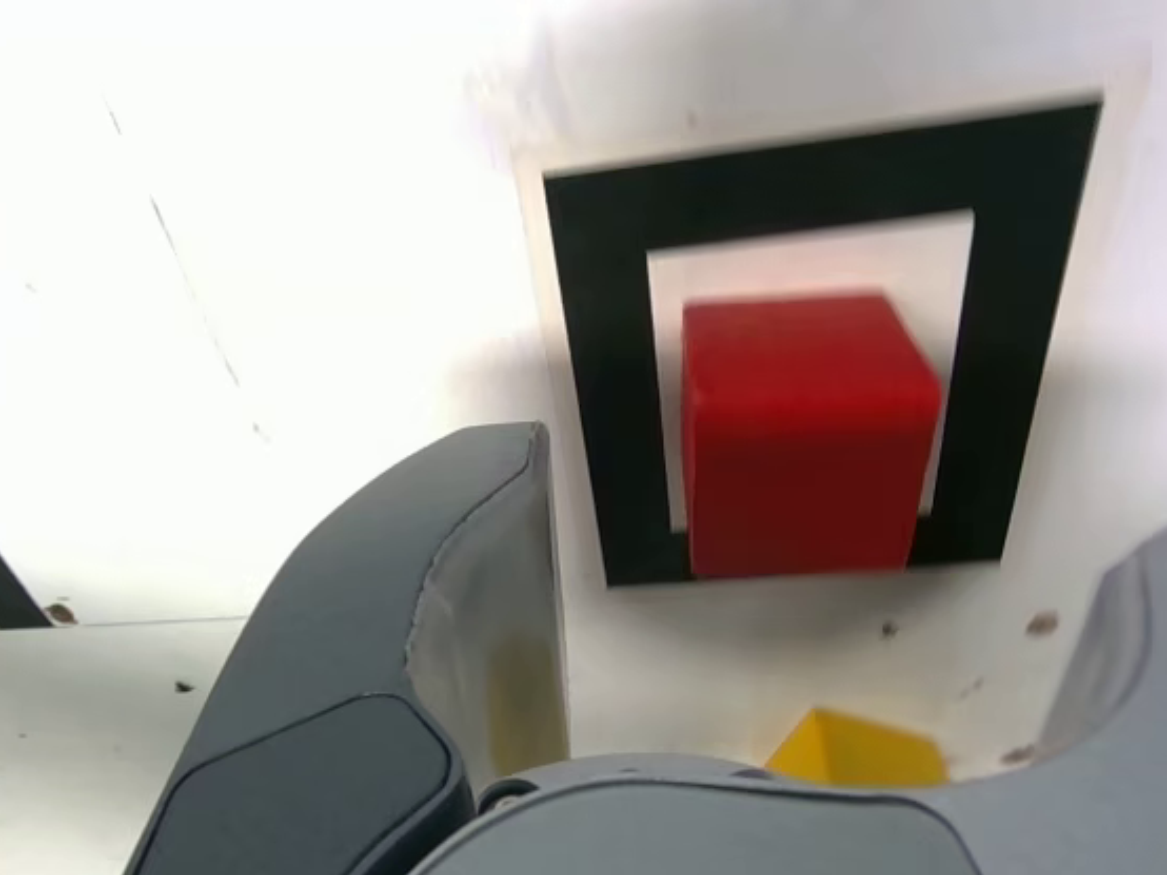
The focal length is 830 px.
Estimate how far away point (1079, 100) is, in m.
0.140
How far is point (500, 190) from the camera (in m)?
0.158
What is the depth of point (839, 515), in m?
0.146
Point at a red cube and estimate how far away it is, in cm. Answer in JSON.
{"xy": [809, 395], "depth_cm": 13.5}
